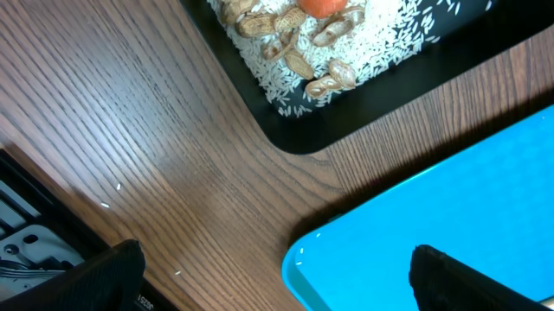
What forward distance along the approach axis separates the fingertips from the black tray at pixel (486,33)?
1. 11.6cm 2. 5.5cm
1.

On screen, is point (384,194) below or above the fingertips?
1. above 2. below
1.

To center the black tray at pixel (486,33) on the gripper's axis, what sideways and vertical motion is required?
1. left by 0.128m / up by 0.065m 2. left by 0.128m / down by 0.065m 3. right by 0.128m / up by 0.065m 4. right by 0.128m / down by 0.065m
3.

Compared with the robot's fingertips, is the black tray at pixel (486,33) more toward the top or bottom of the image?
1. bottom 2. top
2.

